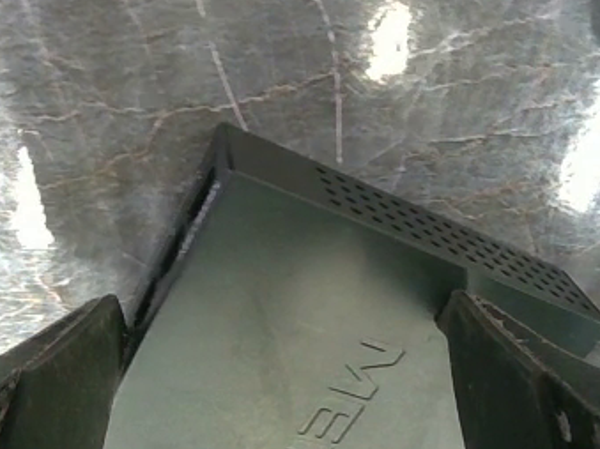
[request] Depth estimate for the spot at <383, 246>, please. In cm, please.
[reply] 14.2 centimetres or so.
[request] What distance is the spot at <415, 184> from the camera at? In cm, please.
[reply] Its depth is about 16.3 centimetres.
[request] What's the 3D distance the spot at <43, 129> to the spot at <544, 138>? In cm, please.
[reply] I'd say 11.2 centimetres.
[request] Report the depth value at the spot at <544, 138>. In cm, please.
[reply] Roughly 16.3 centimetres.
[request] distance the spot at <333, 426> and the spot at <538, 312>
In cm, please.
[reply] Straight line: 5.4 centimetres.
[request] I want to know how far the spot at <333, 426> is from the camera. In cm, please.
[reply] Somewhere near 16.4 centimetres.
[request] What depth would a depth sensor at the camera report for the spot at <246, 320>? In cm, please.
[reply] Close to 14.6 centimetres.
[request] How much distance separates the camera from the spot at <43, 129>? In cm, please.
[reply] Roughly 14.2 centimetres.
